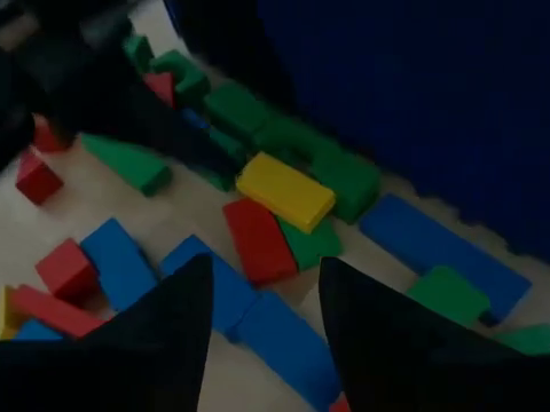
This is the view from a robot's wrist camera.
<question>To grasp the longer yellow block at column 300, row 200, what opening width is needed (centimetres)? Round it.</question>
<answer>About 3 cm.</answer>
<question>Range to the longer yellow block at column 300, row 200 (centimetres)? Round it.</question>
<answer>About 23 cm.</answer>
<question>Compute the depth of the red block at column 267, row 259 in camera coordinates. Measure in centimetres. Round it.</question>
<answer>About 23 cm.</answer>
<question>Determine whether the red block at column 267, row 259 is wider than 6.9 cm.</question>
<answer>Nope.</answer>
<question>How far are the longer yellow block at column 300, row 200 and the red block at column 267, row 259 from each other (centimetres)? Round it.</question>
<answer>About 4 cm.</answer>
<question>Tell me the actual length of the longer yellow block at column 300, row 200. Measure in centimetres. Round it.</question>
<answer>About 6 cm.</answer>
